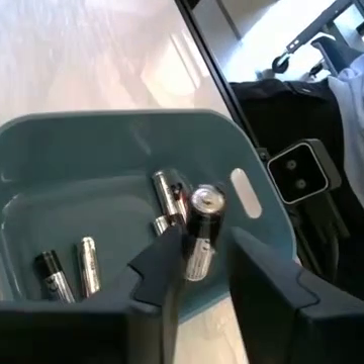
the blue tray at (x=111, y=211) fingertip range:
9.9 centimeters
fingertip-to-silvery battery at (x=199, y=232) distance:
1.9 centimeters
